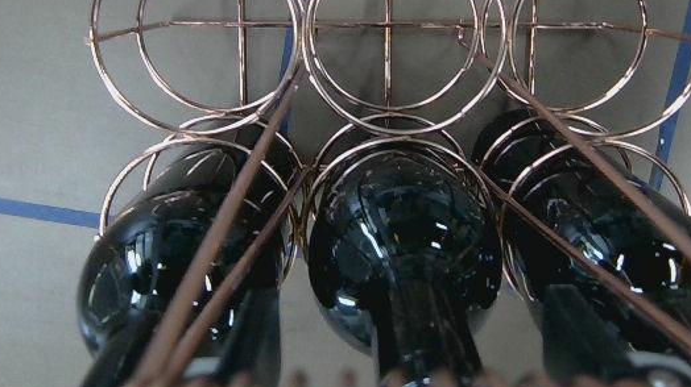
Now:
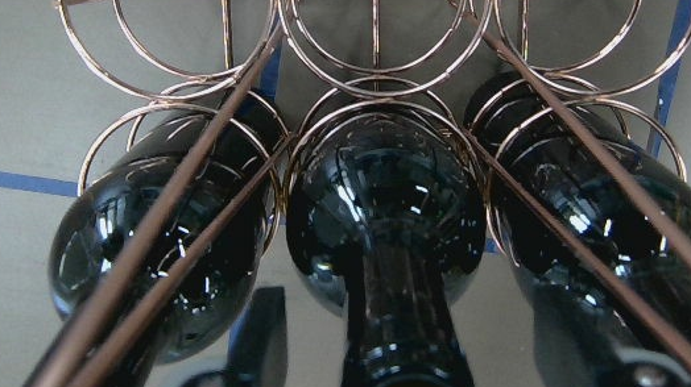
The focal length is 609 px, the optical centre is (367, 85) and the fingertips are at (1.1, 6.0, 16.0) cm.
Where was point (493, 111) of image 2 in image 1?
[502, 148]
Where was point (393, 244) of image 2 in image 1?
[417, 279]
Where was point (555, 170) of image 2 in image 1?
[566, 205]
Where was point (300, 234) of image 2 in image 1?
[322, 269]
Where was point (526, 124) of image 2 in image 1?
[539, 162]
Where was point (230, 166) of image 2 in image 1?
[250, 200]
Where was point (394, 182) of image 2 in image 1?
[415, 219]
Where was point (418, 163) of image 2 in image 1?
[436, 200]
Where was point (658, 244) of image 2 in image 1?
[669, 276]
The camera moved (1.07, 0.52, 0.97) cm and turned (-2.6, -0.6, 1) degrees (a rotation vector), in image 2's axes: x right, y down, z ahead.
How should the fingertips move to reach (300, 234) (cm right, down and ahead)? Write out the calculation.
Same point in image 1: (322, 269)
Lens distortion: small
With the camera's turn undone = (322, 269) rotated by (2.6, 0.6, -1) degrees = (332, 240)
Shift in x = 332 - 300 = 32 px
Pixels from centre = 332 - 367 = -35 px
Depth = (focal length * move right - pixels from centre * move ahead) / shift = (609 * 1.07 - (-35) * 0.97) / 32 = (651.63 - (-33.95)) / 32 = 685.58 / 32 = 21.4 cm
Right of the camera = (x - centre x) * depth / focal length = (300 - 367) * 21.4 / 609 = -2.4 cm
Down from the camera = (y - centre y) * depth / focal length = (234 - 85) * 21.4 / 609 = 5.2 cm
From the fingertips = (right, down, depth) - fingertips = (-2.4, 5.2, 21.4) - (1.1, 6.0, 16.0) = (-3.5, -0.8, 5.4) cm
Is that point where the fingertips would close? no
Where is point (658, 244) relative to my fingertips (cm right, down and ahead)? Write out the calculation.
Same point in image 1: (669, 276)
Lens distortion: small
With the camera's turn undone = (669, 276) rotated by (2.6, 0.6, -1) degrees = (676, 242)
Shift in x = 676 - 658 = 18 px
Pixels from centre = 676 - 367 = 309 px
Depth = (focal length * move right - pixels from centre * move ahead) / shift = (609 * 1.07 - 309 * 0.97) / 18 = (651.63 - 299.73) / 18 = 351.9 / 18 = 19.5 cm
Right of the camera = (x - centre x) * depth / focal length = (658 - 367) * 19.5 / 609 = 9.3 cm
Down from the camera = (y - centre y) * depth / focal length = (244 - 85) * 19.5 / 609 = 5.1 cm
From the fingertips = (right, down, depth) - fingertips = (9.3, 5.1, 19.5) - (1.1, 6.0, 16.0) = (8.2, -0.9, 3.5) cm
Is that point where the fingertips would close? no
